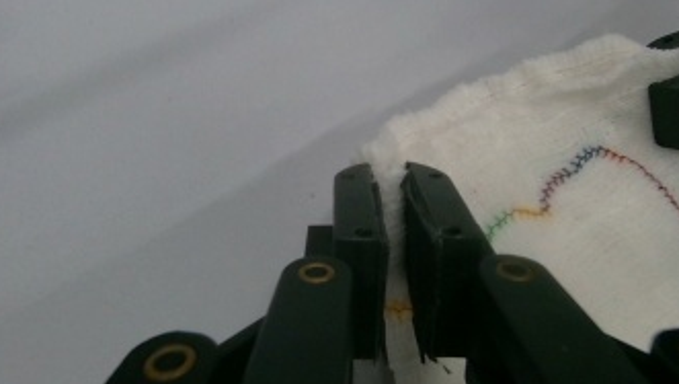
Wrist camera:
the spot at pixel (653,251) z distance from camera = 4.2 inches
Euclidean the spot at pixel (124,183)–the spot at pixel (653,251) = 5.4 inches
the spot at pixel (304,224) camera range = 5.0 inches
